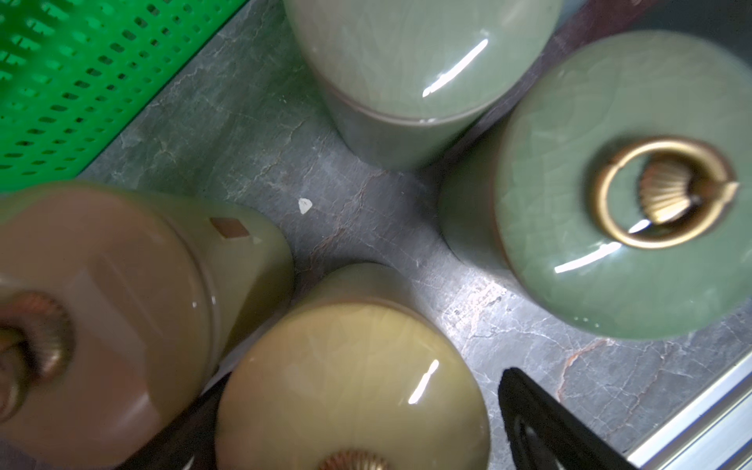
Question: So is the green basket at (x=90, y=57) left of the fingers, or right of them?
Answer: Going by the photo, left.

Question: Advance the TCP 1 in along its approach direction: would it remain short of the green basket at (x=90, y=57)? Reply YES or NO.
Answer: YES.

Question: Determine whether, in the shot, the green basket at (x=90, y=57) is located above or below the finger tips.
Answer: The green basket at (x=90, y=57) appears above the finger tips in the shot.

